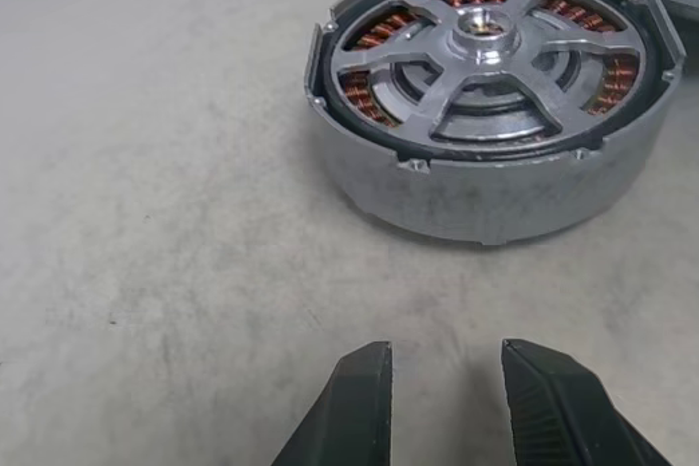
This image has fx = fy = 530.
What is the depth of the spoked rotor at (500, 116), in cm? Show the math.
Actual size ≈ 6.8 cm
Edge pixels: (319, 116), (664, 116)
Size in pixels = 664 - 319 = 345 px
Distance from the camera = focal length · actual size / size in pixels = 530 · 6.8 / 345 = 10.4 cm
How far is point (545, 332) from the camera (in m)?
0.102
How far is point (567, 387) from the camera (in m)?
0.075
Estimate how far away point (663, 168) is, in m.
0.122
